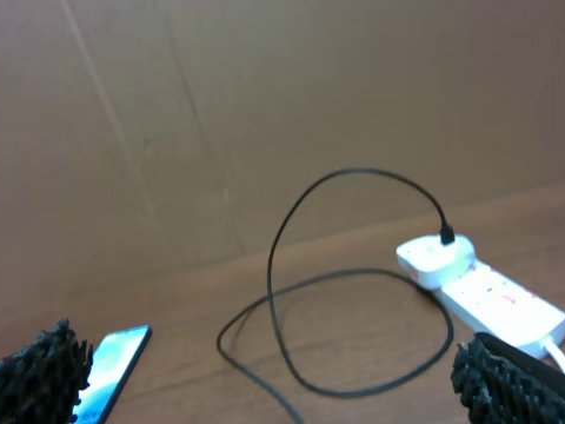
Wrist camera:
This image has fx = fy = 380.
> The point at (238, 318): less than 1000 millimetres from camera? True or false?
true
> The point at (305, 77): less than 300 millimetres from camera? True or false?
false
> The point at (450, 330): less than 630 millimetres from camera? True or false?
true
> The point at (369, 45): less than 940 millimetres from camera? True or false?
true
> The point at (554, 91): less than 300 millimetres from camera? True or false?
false
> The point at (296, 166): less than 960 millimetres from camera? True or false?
true
